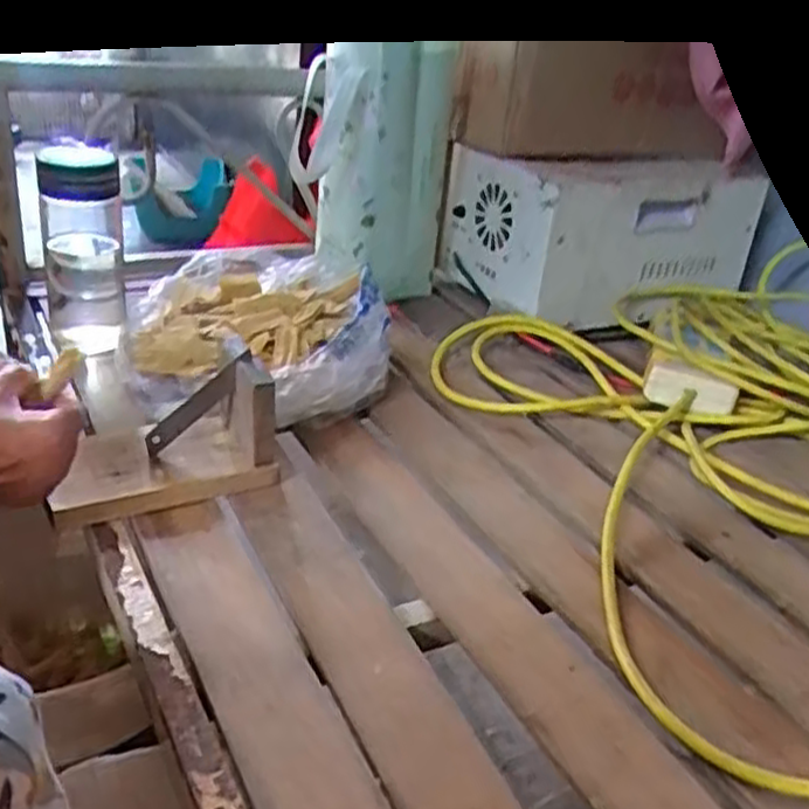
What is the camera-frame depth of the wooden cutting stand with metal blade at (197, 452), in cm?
61.0
